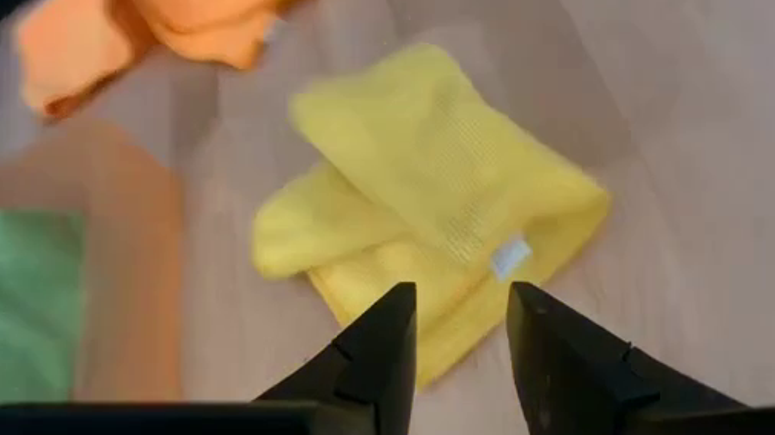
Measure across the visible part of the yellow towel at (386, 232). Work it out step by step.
Actual span ≈ 13.2 cm
Edge pixels: (326, 304), (493, 107)
Apparent span = √((493 - 326)² + (304 - 107)²) = 258 px
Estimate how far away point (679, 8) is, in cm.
24.8
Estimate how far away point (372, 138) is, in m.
0.23
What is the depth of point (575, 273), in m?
0.23
